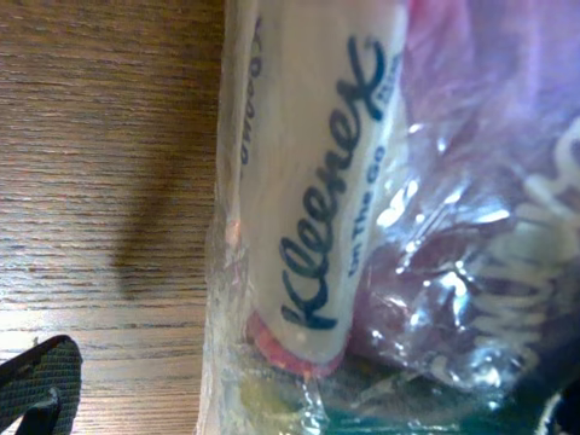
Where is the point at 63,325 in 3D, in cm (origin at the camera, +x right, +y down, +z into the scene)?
(-6.5, 3.1, 11.4)

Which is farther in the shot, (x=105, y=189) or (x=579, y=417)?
(x=105, y=189)

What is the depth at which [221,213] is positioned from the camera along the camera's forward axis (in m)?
0.10

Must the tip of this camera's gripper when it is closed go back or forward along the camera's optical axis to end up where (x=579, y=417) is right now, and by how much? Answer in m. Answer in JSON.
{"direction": "back", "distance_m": 0.029}

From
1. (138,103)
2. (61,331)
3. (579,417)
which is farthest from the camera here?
(61,331)

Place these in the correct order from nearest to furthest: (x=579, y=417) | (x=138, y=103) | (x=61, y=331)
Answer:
1. (x=579, y=417)
2. (x=138, y=103)
3. (x=61, y=331)

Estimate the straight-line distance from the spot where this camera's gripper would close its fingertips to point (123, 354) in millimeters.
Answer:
58

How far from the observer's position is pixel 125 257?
0.11 meters

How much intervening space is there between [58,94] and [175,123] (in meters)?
0.03

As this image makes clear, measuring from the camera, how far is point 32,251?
103 mm

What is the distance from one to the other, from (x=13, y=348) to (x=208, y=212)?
0.238ft

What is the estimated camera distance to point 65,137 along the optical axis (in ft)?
0.30

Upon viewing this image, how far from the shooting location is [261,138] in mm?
86

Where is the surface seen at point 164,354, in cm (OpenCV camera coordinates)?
(-3.9, 4.2, 12.2)

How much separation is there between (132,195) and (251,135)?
1.39 inches

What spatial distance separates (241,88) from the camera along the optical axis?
8.8 cm

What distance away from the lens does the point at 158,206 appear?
101mm

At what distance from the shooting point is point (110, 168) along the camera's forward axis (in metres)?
0.10

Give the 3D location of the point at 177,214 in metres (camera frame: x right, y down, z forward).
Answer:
(-0.029, -0.001, 0.103)

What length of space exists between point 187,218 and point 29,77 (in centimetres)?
4.6

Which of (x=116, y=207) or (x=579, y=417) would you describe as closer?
(x=579, y=417)

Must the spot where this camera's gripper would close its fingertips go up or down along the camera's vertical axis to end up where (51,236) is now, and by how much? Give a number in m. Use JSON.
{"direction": "up", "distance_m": 0.029}

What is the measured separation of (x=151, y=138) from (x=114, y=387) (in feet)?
0.27

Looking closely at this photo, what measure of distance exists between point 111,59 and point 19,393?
67 millimetres

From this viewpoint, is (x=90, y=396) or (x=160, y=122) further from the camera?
(x=90, y=396)

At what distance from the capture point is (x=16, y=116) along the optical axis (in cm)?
8.9

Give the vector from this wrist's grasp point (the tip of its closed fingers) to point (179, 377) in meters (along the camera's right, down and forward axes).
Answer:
(-0.037, 0.017, 0.031)
